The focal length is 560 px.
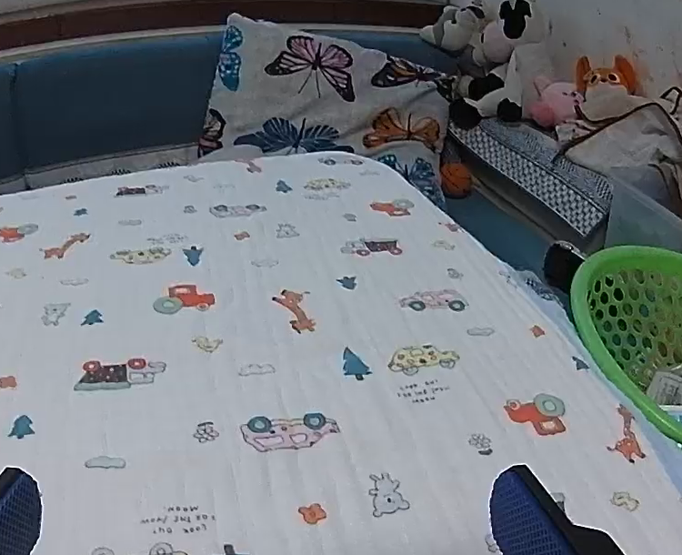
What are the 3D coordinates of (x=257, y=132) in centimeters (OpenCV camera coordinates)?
(-18.0, -32.7, 121.9)

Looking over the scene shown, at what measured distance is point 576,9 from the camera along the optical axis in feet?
4.03

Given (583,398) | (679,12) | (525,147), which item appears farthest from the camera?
(525,147)

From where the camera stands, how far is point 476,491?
0.28 m

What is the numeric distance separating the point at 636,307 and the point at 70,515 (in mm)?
548

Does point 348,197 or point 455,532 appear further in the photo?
point 348,197

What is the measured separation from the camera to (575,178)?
1108 millimetres

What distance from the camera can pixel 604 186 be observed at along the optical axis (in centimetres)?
104.1

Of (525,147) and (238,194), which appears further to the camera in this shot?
(525,147)

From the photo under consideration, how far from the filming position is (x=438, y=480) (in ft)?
0.93

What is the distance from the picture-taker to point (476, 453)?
0.30 m

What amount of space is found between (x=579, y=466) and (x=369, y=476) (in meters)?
0.13

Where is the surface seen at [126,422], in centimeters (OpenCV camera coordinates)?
(-12.1, 8.2, 29.4)

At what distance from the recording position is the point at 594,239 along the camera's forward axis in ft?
3.38

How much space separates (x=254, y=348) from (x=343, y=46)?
109.3cm

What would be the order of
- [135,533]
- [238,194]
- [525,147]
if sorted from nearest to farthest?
[135,533], [238,194], [525,147]

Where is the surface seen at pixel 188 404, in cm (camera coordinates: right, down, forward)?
(-8.8, 7.4, 31.3)

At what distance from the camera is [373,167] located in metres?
0.65

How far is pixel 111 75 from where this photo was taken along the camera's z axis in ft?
3.83

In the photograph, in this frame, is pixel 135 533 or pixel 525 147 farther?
pixel 525 147

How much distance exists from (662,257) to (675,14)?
82.5 centimetres

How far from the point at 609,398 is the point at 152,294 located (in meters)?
0.34

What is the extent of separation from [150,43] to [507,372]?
118.5 cm
